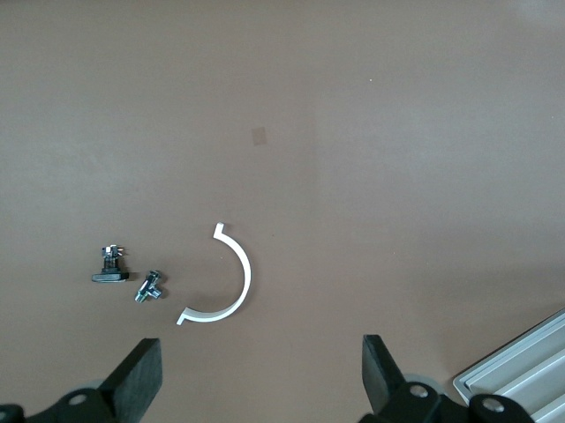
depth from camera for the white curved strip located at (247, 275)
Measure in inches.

Somewhere near 23.6 in.

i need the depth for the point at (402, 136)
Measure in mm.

Estimated at 592 mm.

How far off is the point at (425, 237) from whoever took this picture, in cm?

Around 60.4 cm.

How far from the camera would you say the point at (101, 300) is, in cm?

61.6 cm.

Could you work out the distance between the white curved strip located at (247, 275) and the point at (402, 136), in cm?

About 36.2 cm apart.

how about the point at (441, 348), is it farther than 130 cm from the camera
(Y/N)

N.

